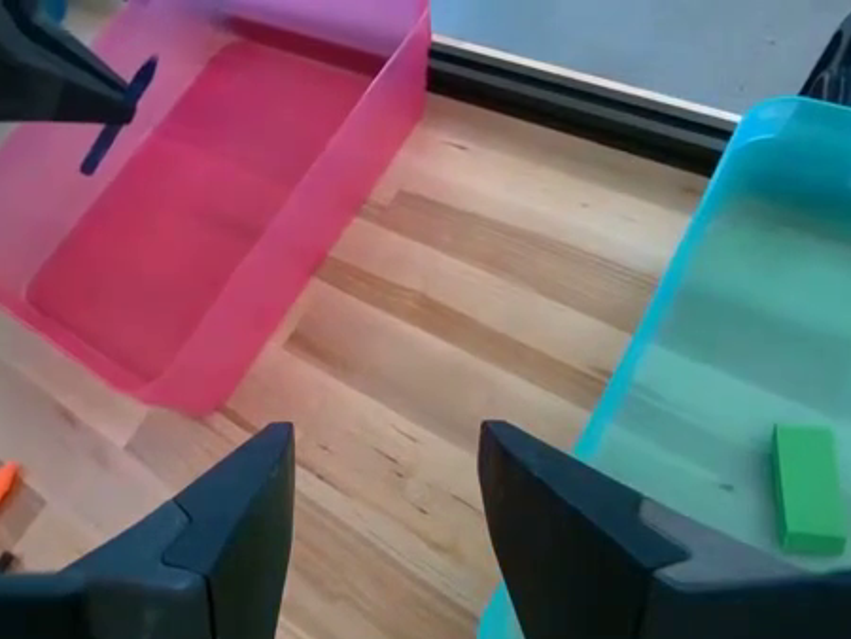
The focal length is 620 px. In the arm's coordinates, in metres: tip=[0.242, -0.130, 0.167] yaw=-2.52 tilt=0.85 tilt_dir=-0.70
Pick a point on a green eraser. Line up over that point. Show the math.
Green eraser: at (806, 486)
Going straight down, the gripper lands at: (473, 566)
Offset right in the picture ≈ 0.133 m
Offset up in the picture ≈ 0.026 m
Picture right, in the arm's axes = (cos(yaw), sin(yaw)) = (cos(-2.52), sin(-2.52)) = (-0.813, -0.582)
Picture up, in the arm's axes = (-sin(yaw), cos(yaw)) = (0.582, -0.813)
Move = offset right · picture right + offset up · picture up = 0.133 · (-0.813, -0.582) + 0.026 · (0.582, -0.813) = (-0.093, -0.099) m
Goal = tip + move = (0.242, -0.130) + (-0.093, -0.099) = (0.149, -0.229) m
Distance to move = √((-0.093)² + (-0.099)²) = 0.136 m
Lined up to begin with (within 0.02 m)? 0.136 ≥ 0.02, so no
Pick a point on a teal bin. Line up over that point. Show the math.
Teal bin: at (704, 341)
Going straight down, the gripper lands at: (473, 566)
Offset right in the picture ≈ 0.113 m
Offset up in the picture ≈ 0.096 m
Picture right, in the arm's axes = (cos(yaw), sin(yaw)) = (cos(-2.52), sin(-2.52)) = (-0.813, -0.582)
Picture up, in the arm's axes = (-sin(yaw), cos(yaw)) = (0.582, -0.813)
Move = offset right · picture right + offset up · picture up = 0.113 · (-0.813, -0.582) + 0.096 · (0.582, -0.813) = (-0.036, -0.144) m
Goal = tip + move = (0.242, -0.130) + (-0.036, -0.144) = (0.206, -0.274) m
Distance to move = √((-0.036)² + (-0.144)²) = 0.148 m
Lined up to begin with (within 0.02 m)? 0.148 ≥ 0.02, so no
